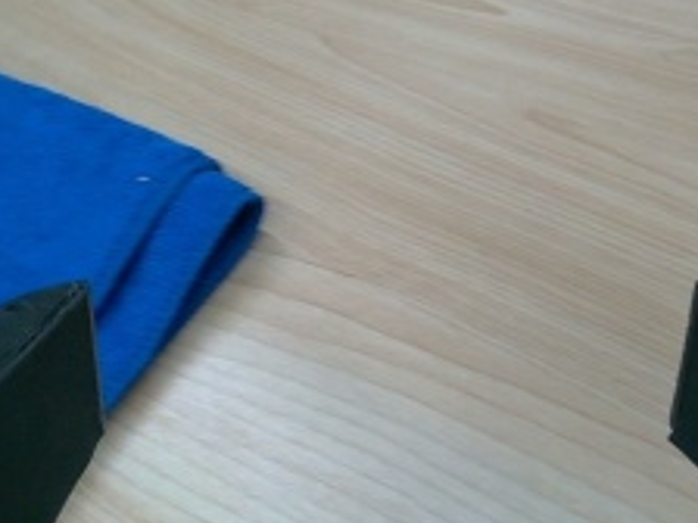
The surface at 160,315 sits 18.3 cm from the camera.
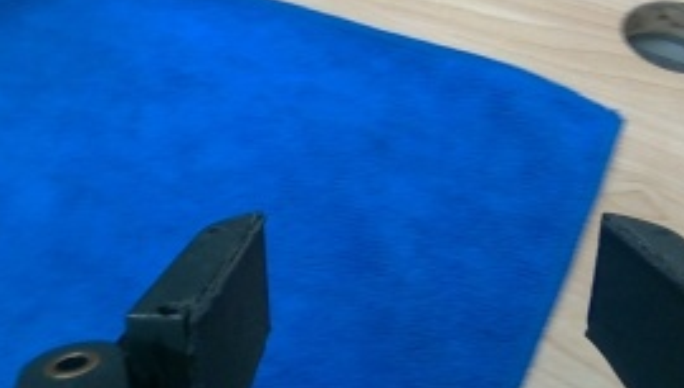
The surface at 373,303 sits 17.0 cm from the camera.
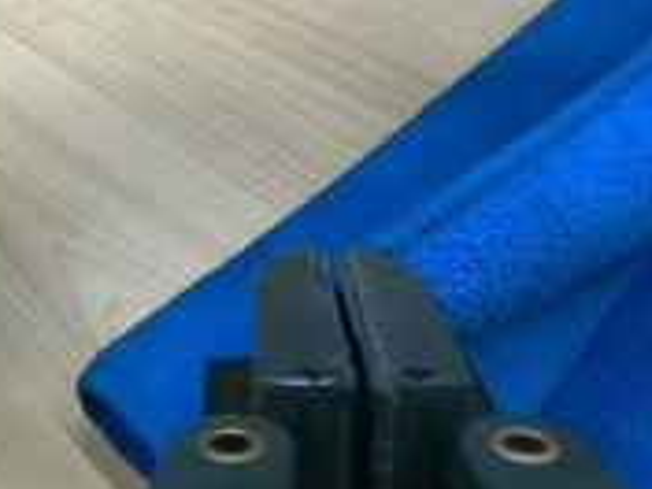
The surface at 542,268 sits 16.2 cm from the camera.
